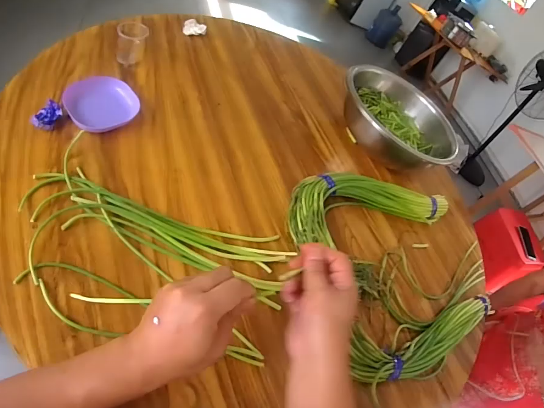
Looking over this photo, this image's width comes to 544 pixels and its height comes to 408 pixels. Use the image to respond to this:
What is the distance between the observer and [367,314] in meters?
0.571

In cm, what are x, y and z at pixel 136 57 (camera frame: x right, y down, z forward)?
(-29.3, -31.5, 72.7)

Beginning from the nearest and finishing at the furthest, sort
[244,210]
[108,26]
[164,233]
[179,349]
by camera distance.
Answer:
[179,349]
[164,233]
[244,210]
[108,26]

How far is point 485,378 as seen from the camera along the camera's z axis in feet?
2.676

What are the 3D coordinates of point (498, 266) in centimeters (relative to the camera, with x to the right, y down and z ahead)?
(89.0, 24.8, 127.2)

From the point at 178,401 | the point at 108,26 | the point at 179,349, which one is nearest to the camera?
the point at 179,349

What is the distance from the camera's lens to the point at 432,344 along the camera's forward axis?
53.8 centimetres

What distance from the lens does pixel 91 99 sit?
0.582 metres

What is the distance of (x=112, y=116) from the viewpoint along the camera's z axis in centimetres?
58.3

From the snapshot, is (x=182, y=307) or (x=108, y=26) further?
(x=108, y=26)

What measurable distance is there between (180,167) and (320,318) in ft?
1.178

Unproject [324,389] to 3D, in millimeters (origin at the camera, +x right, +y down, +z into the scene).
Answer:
(50, 178, 327)

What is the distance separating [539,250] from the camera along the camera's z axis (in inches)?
54.78

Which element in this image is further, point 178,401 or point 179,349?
point 178,401

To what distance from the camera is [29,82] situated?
0.574m

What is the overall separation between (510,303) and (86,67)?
4.033 feet

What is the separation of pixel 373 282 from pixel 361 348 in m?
0.152

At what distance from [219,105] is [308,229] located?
32.9cm

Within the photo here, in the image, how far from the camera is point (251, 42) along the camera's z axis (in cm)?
94.9

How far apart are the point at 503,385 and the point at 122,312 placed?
3.079 feet

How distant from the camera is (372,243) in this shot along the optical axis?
66.9 centimetres

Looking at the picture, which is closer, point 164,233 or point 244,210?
point 164,233

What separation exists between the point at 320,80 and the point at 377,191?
0.391 metres
